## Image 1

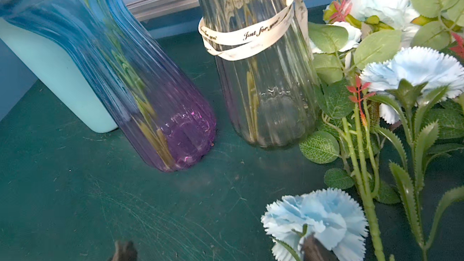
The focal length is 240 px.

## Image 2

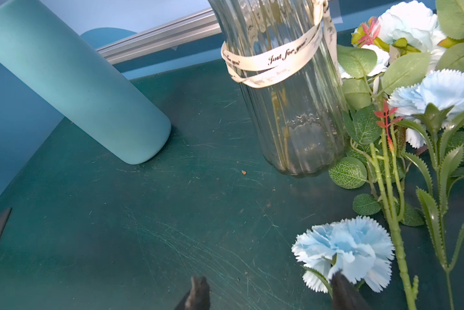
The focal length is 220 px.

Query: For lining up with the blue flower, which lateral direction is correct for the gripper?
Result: Right.
